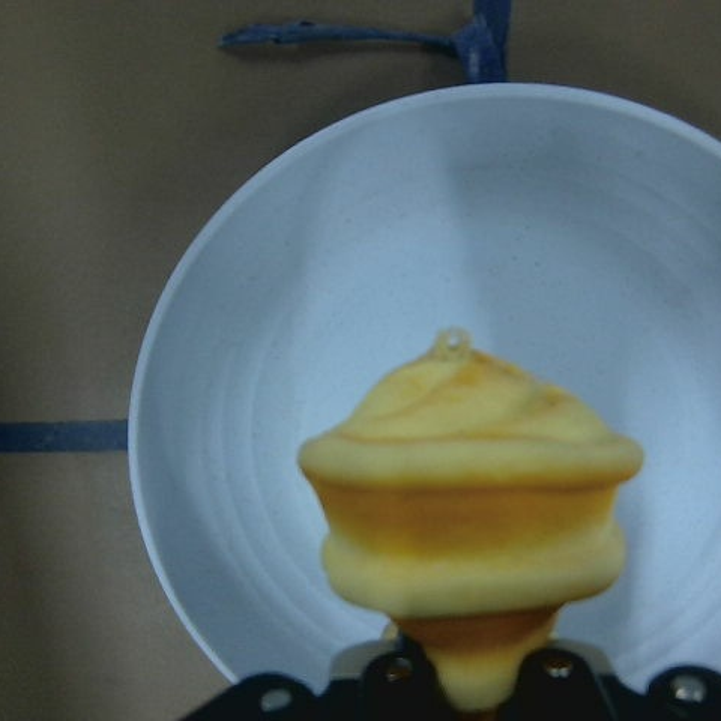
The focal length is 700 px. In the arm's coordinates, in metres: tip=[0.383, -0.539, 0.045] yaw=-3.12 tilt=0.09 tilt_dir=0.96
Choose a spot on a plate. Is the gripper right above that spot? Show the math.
Plate: pixel (607, 248)
Where the gripper would land: (454, 512)
Gap right in the picture ≈ 0.043 m
Gap up in the picture ≈ 0.080 m
Picture right, in the arm's axes = (cos(yaw), sin(yaw)) = (cos(-3.12), sin(-3.12)) = (-1.000, -0.022)
Picture up, in the arm's axes = (-sin(yaw), cos(yaw)) = (0.022, -1.000)
Move = gap right × picture right + gap up × picture up = 0.043 × (-1.000, -0.022) + 0.080 × (0.022, -1.000) = (-0.041, -0.081) m
Target = tip + move = (0.383, -0.539) + (-0.041, -0.081) = (0.342, -0.620) m
Distance to move = √((-0.041)² + (-0.081)²) = 0.091 m
Lined up (within 0.02 m)? 0.091 ≥ 0.02, so no
